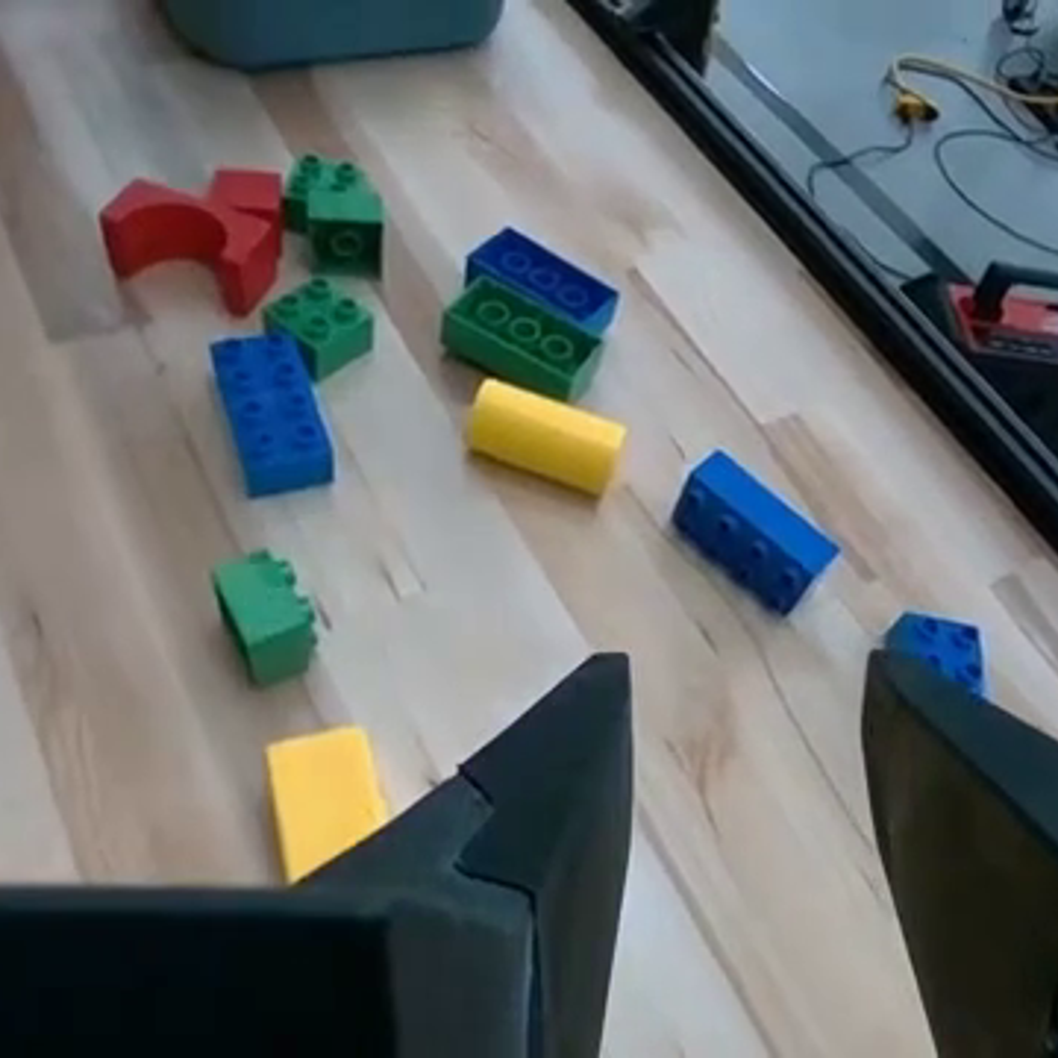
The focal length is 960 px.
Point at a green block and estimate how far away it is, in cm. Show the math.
Location: (504, 333)
Endpoints: (451, 307), (593, 378)
Apparent size = sqrt((593 - 451)^2 + (378 - 307)^2) = 159 px
Actual size: about 7.0 cm
Depth = focal length * actual size / apparent size = 960 * 7.0 / 159 = 42.3 cm
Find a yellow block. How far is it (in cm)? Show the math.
Location: (551, 439)
Endpoints: (473, 411), (614, 462)
Apparent size = sqrt((614 - 473)^2 + (462 - 411)^2) = 150 px
Actual size: about 5.9 cm
Depth = focal length * actual size / apparent size = 960 * 5.9 / 150 = 37.8 cm
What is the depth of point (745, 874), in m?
0.323
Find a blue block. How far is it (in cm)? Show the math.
Location: (733, 515)
Endpoints: (688, 481), (810, 582)
Apparent size = sqrt((810 - 688)^2 + (582 - 481)^2) = 158 px
Actual size: about 6.2 cm
Depth = focal length * actual size / apparent size = 960 * 6.2 / 158 = 37.7 cm
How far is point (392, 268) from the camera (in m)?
0.449
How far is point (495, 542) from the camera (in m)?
0.375
